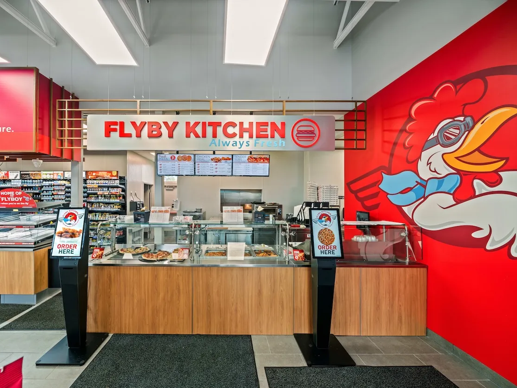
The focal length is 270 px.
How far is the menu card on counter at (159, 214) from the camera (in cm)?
378.1
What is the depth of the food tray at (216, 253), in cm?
384.0
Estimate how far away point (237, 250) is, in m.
3.668
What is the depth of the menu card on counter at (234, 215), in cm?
372.9
